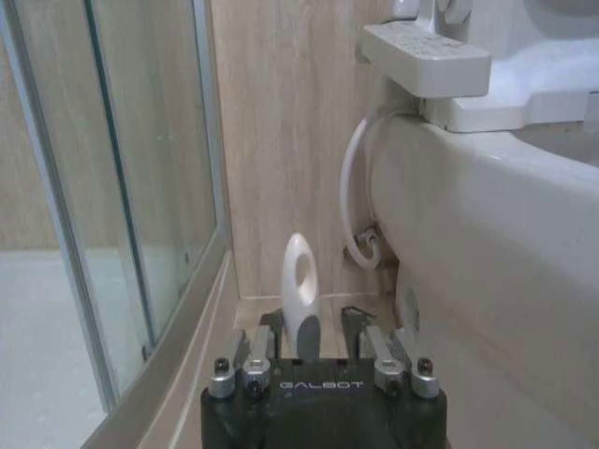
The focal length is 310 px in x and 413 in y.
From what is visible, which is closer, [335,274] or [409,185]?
[409,185]

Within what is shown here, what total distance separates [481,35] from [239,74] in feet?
1.555

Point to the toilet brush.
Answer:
(299, 292)

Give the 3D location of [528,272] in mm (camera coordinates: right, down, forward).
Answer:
(196, 30, 257)

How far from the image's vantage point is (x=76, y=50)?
318 millimetres

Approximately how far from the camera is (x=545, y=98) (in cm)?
35.0

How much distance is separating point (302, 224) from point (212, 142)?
257mm

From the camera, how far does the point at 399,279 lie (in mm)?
752

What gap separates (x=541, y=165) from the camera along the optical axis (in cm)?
24.7

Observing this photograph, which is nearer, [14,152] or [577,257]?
[577,257]

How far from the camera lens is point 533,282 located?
253mm

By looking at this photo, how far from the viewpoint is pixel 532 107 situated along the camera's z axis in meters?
0.351

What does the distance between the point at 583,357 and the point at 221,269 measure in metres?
0.653

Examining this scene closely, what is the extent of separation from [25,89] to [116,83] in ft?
0.480

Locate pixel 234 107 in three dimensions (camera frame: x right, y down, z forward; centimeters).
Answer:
(-14.8, -20.2, 68.6)

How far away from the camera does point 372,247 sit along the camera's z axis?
721mm

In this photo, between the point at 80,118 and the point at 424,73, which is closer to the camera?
the point at 424,73

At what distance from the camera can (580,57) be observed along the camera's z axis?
367 millimetres
